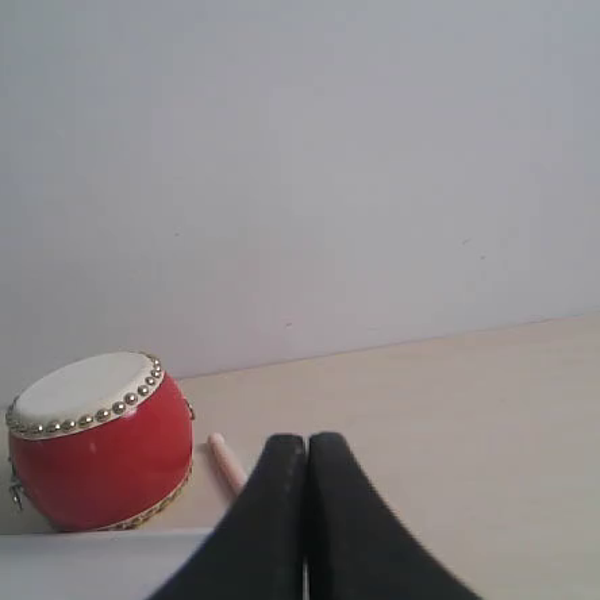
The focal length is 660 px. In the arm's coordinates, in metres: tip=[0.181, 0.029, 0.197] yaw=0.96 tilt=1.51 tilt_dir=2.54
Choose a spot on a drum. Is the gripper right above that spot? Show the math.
Drum: pixel (99, 439)
Spot straight below the gripper: below the image
Error right in the image ~ -0.190 m
Error up in the image ~ 0.314 m
Image right, in the arm's axes = (cos(yaw), sin(yaw)) = (cos(0.96), sin(0.96)) = (0.574, 0.819)
Image up, in the arm's axes = (-sin(yaw), cos(yaw)) = (-0.819, 0.574)
Move = error right * image right + error up * image up = -0.190 * (0.574, 0.819) + 0.314 * (-0.819, 0.574) = (-0.366, 0.025) m
Goal = tip + move = (0.181, 0.029) + (-0.366, 0.025) = (-0.185, 0.054) m
Distance to move = sqrt((-0.366)**2 + 0.025**2) = 0.367 m
Lined up (within 0.02 m)? 0.367 >= 0.02, so no
